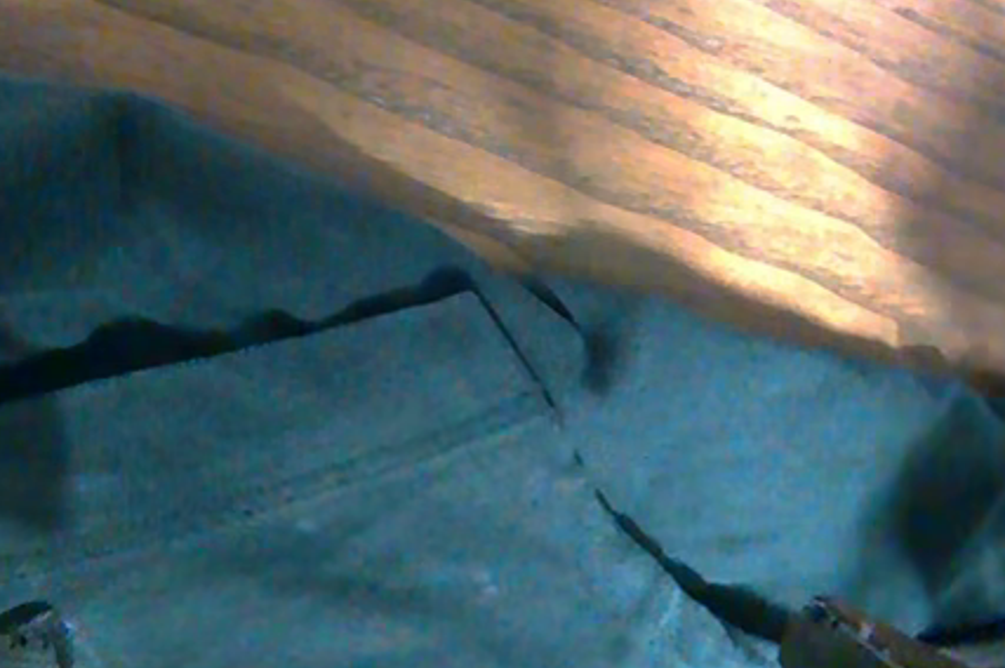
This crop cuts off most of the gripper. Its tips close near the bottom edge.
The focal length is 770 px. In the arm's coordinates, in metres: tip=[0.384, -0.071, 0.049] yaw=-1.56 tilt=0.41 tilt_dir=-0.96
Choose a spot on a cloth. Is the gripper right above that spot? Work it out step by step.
Cloth: at (394, 488)
Where the gripper would land: (346, 513)
Offset right in the picture: about 0.009 m
Offset up in the picture: about 0.004 m
Picture right, in the arm's axes = (cos(yaw), sin(yaw)) = (cos(-1.56), sin(-1.56)) = (0.011, -1.000)
Picture up, in the arm's axes = (-sin(yaw), cos(yaw)) = (1.000, 0.011)
Move = offset right * picture right + offset up * picture up = 0.009 * (0.011, -1.000) + 0.004 * (1.000, 0.011) = (0.004, -0.009) m
New position = tip + move = (0.384, -0.071) + (0.004, -0.009) = (0.388, -0.080) m
Distance to move = sqrt(0.004^2 + (-0.009)^2) = 0.010 m
Lined up (within 0.02 m)? 0.010 < 0.02, so yes
